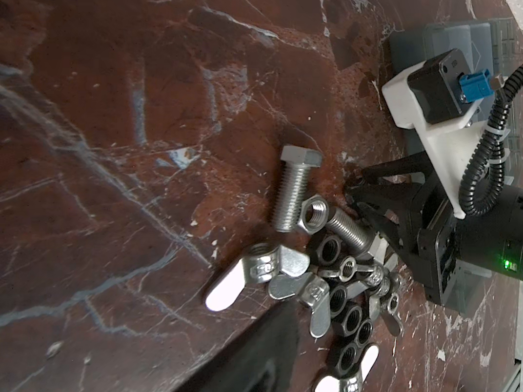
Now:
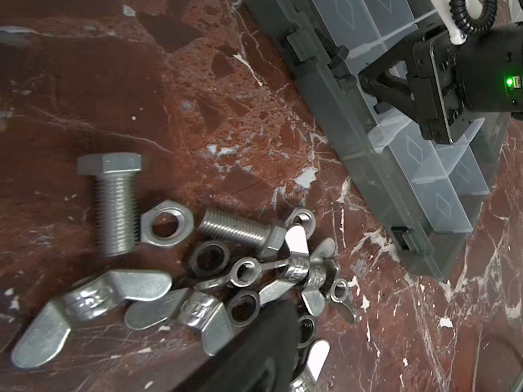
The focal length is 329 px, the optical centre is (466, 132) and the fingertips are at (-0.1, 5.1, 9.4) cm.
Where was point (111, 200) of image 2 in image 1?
[290, 185]
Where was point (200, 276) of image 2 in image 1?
[321, 264]
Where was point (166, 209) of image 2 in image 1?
[317, 202]
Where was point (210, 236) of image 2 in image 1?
[333, 232]
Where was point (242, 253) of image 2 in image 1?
[348, 252]
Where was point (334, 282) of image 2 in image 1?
[392, 295]
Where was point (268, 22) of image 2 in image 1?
[397, 58]
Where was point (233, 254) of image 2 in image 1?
[342, 251]
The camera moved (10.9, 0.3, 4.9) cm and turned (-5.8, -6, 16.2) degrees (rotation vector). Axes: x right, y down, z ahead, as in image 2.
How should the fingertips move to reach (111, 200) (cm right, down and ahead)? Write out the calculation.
Same point in image 1: (290, 185)
Lens distortion: small
With the camera's turn undone = (290, 185) rotated by (5.8, 6, -16.2) degrees = (350, 189)
Parallax in x = 350 - 111 = 239 px
Pixels from centre = 350 - 466 = -116 px
Depth = (focal length * move right - pixels from centre * move ahead) / parallax = (329 * 10.9 - (-116) * 4.9) / 239 = (3586.1 - (-568.4)) / 239 = 4154.5 / 239 = 17.4 cm
Right of the camera: about -18.9 cm
Down from the camera: about 3.4 cm
From the fingertips = (right, down, depth) - fingertips = (-18.9, 3.4, 17.4) - (-0.1, 5.1, 9.4) = (-18.8, -1.7, 8.0) cm
Would closing now pinch that exact spot? no
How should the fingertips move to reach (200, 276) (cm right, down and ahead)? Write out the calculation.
Same point in image 1: (321, 264)
Lens distortion: small
With the camera's turn undone = (321, 264) rotated by (5.8, 6, -16.2) degrees = (399, 251)
Parallax in x = 399 - 200 = 199 px
Pixels from centre = 399 - 466 = -67 px
Depth = (focal length * move right - pixels from centre * move ahead) / parallax = (329 * 10.9 - (-67) * 4.9) / 199 = (3586.1 - (-328.3)) / 199 = 3914.4 / 199 = 19.7 cm
Right of the camera: about -16.0 cm
Down from the camera: about 8.1 cm
From the fingertips = (right, down, depth) - fingertips = (-16.0, 8.1, 19.7) - (-0.1, 5.1, 9.4) = (-15.9, 3.0, 10.3) cm
Would closing now pinch that exact spot? no
